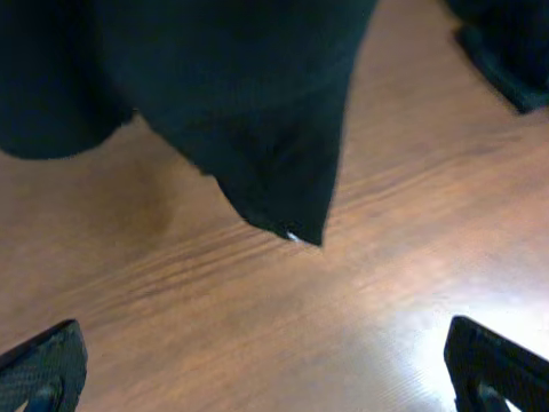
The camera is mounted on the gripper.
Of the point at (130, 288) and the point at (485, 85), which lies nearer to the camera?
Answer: The point at (130, 288).
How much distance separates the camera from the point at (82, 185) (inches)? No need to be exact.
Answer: 14in.
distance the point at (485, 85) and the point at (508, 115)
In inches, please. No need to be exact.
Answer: 2in.
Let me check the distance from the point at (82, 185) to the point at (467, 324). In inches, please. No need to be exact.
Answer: 14in.
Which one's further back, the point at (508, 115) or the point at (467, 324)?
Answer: The point at (508, 115).
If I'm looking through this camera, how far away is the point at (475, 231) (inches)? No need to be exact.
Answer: 16in.
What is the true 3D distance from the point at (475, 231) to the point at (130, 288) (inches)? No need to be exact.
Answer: 14in.
